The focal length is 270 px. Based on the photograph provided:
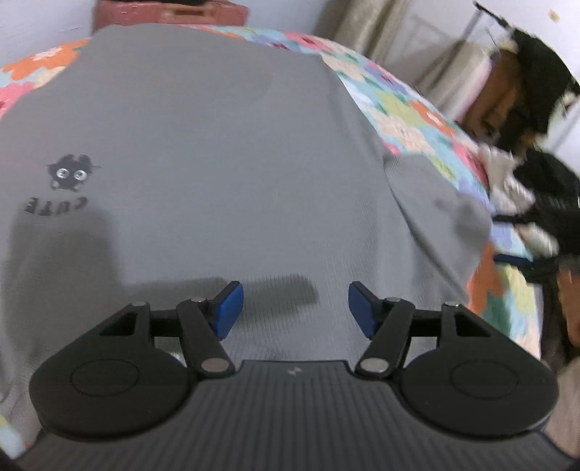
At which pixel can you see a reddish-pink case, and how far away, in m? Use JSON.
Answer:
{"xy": [170, 12], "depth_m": 0.444}

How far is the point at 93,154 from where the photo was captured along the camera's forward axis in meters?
0.18

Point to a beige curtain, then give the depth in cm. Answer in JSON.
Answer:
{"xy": [365, 28], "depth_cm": 95.3}

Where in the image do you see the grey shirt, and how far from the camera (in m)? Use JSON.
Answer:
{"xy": [202, 151], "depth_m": 0.222}

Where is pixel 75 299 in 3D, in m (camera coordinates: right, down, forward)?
(-0.130, 0.043, 0.117)

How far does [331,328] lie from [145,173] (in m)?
0.18

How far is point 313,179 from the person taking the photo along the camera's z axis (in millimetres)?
248

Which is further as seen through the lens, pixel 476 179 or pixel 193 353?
pixel 476 179

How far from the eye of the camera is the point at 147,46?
0.33m

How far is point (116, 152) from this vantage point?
0.19 meters

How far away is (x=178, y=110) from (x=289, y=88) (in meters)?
0.18

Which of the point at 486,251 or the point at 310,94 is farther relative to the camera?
the point at 310,94

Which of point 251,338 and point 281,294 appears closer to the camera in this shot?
point 251,338

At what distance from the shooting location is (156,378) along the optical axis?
53 millimetres

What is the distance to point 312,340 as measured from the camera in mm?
158

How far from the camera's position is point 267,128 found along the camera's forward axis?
27.5 centimetres

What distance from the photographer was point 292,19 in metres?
1.01

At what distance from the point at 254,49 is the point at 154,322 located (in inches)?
21.04

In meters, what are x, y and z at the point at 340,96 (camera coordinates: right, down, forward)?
(0.078, -0.218, 0.404)

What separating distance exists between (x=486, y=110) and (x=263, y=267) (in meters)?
1.10
